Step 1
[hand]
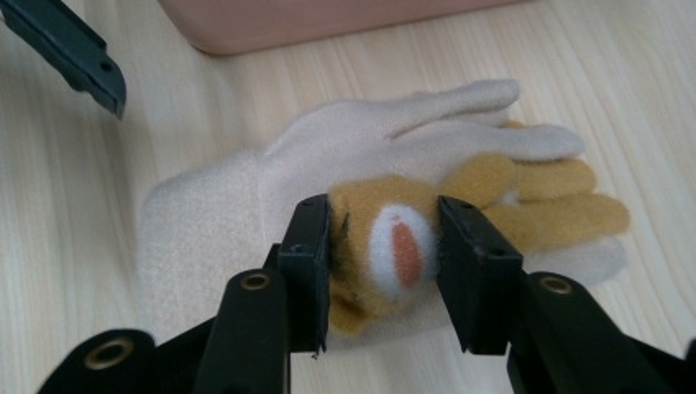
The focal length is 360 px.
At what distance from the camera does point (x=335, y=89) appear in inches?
8.1 inches.
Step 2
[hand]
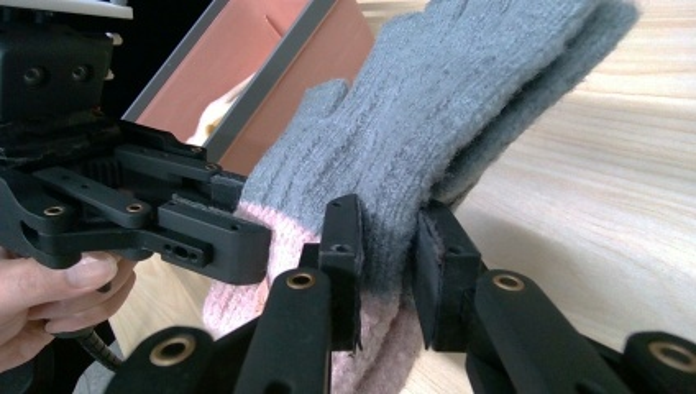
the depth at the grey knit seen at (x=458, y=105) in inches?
3.6 inches.
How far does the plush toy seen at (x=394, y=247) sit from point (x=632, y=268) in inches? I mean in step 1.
7.7 inches.
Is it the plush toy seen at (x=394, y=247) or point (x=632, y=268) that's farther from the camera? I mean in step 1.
Point (x=632, y=268).
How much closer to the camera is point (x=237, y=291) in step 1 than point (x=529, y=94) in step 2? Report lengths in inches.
1.1 inches.
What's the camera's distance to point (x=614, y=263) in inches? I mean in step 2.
6.6 inches.
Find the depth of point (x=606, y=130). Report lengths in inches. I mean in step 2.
7.8 inches.
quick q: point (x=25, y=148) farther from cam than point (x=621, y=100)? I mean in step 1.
No.
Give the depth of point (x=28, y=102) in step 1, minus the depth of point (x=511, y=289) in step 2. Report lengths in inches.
4.9 inches.
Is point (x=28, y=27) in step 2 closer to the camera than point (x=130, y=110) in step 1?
Yes.
